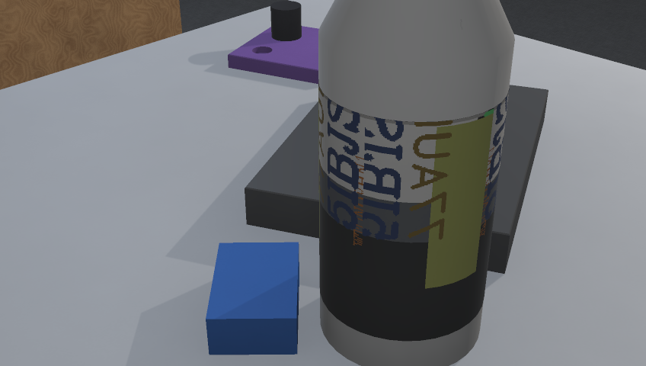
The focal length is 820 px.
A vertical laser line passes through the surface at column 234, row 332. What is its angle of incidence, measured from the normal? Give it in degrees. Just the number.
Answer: 90
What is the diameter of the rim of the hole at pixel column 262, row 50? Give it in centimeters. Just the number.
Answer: 1.3
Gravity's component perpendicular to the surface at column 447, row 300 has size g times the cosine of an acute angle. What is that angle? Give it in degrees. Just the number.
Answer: 90
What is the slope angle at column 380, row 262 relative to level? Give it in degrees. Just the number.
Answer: 90
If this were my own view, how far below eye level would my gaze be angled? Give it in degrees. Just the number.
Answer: 30
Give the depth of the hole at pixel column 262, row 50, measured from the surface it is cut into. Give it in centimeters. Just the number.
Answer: 0.4
